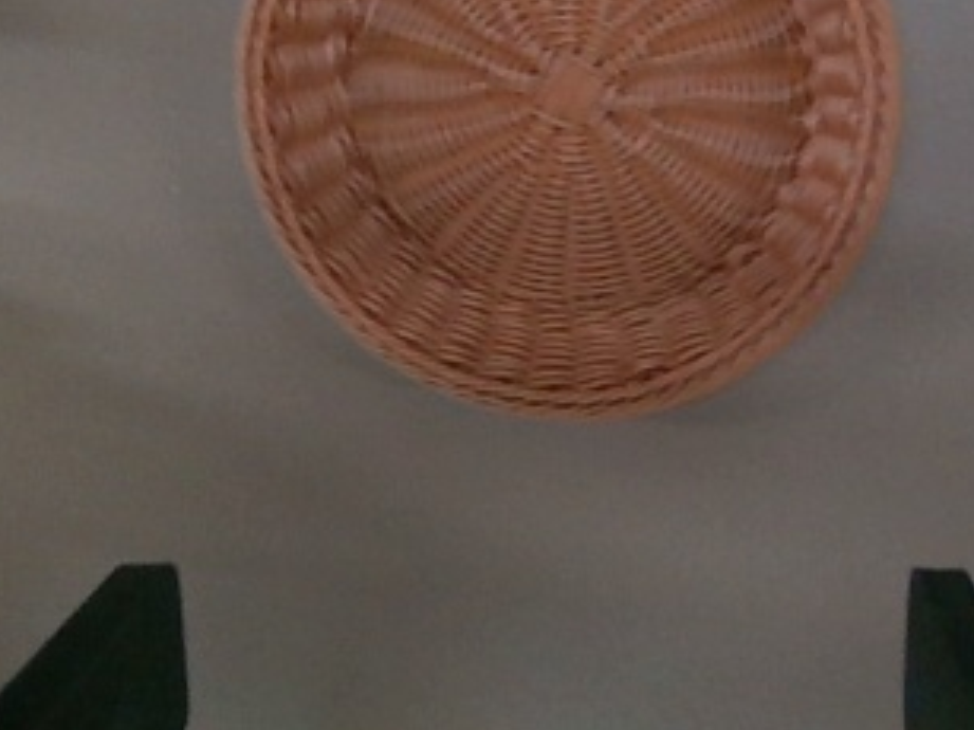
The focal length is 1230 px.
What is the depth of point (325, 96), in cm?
57.9
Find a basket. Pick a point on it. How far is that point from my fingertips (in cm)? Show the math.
Where the fingertips would meet: pixel (554, 585), depth ≈ 16.3 cm
Basket: pixel (569, 55), depth ≈ 58.3 cm
Ahead = object depth - fingertip depth = 58.3 - 16.3 = 42.0 cm
Right of the fingertips ≈ -2.4 cm
Down from the fingertips ≈ -11.6 cm
Total distance = √(ahead² + right² + down²) = √(42.0² + (-2.4)² + (-11.6)²) = 43.6 cm
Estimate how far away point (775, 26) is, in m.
0.572
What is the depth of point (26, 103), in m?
0.614
